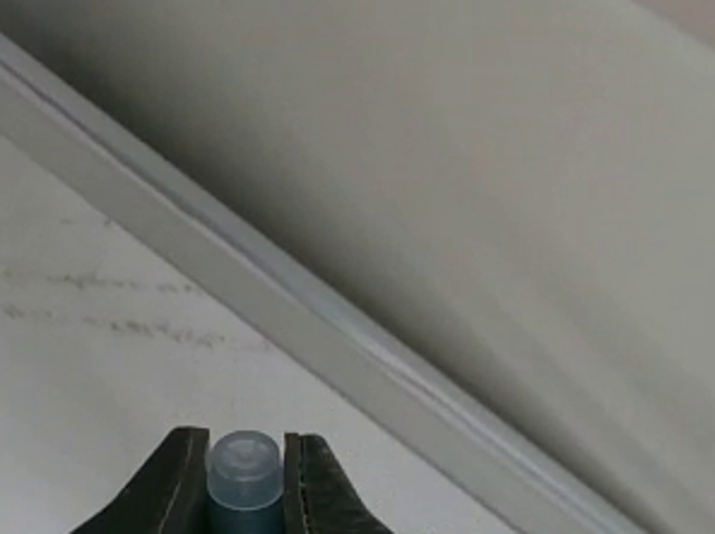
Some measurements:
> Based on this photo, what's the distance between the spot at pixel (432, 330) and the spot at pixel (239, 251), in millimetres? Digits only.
91
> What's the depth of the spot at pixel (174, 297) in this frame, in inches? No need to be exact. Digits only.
14
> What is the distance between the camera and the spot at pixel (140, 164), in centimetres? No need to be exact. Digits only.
40
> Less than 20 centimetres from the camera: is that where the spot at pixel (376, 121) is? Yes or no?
no
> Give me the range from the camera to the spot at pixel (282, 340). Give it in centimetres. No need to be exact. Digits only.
38
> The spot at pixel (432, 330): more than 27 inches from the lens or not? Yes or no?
no
